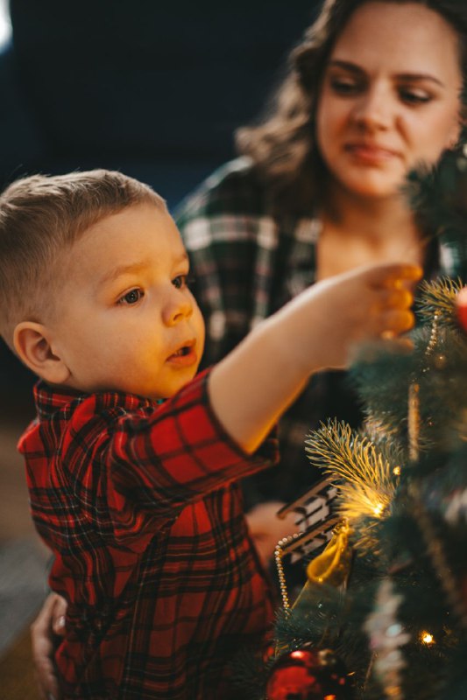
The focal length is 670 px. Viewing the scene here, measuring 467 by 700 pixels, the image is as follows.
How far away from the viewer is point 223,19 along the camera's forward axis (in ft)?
6.49

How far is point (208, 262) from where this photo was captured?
3.76 ft

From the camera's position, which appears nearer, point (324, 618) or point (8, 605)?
point (324, 618)

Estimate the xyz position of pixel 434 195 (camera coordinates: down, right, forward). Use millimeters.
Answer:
(-92, 119, 397)

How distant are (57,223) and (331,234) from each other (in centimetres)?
75

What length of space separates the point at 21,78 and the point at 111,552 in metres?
1.72

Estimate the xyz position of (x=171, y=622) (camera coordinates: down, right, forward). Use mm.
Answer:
(244, -56, 595)

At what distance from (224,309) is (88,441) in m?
0.66

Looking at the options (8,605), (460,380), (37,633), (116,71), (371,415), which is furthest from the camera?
(116,71)

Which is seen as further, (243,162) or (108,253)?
(243,162)

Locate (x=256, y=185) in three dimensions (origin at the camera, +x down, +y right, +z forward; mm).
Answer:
(-303, 42, 1222)

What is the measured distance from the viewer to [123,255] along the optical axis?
51 cm

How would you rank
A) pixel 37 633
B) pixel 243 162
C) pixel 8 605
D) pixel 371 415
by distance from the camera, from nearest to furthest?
pixel 371 415, pixel 37 633, pixel 8 605, pixel 243 162

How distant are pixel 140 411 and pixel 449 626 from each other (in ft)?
0.92

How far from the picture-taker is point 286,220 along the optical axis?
1.17 metres

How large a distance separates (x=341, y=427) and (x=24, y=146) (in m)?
1.45

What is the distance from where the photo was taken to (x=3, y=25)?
1.97 meters

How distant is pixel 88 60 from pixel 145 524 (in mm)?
1782

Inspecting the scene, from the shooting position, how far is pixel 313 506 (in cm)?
59

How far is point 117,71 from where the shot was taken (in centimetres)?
196

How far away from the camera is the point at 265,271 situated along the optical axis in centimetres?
115

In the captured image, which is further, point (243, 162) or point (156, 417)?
point (243, 162)

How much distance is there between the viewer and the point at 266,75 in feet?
6.56
